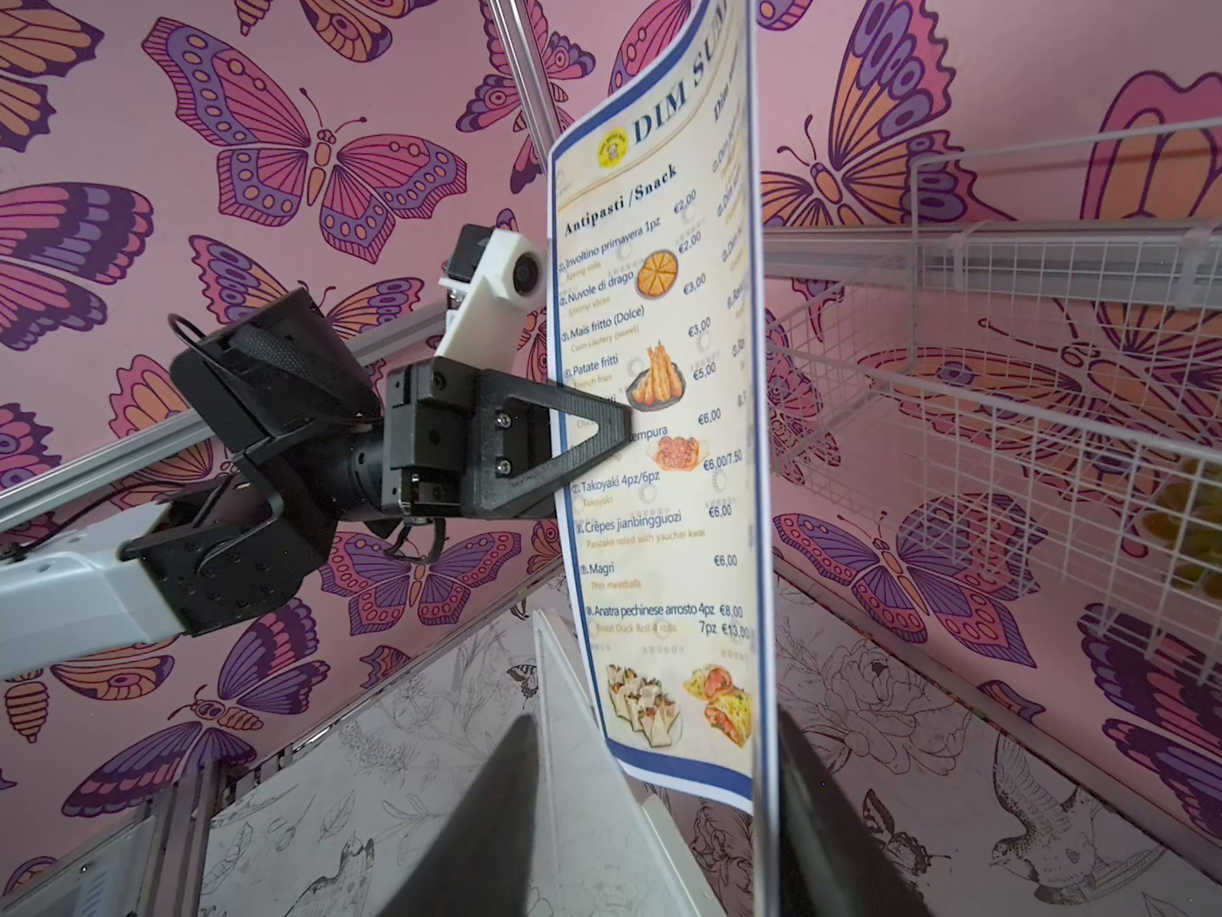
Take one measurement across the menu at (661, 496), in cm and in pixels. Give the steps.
Actual size ≈ 28.8 cm
Edges: (648, 68), (671, 786)
Size in the image = sqrt((671 - 648)^2 + (786 - 68)^2) = 718 px
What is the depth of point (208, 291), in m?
0.561
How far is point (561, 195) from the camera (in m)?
0.275
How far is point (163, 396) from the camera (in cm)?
56.4
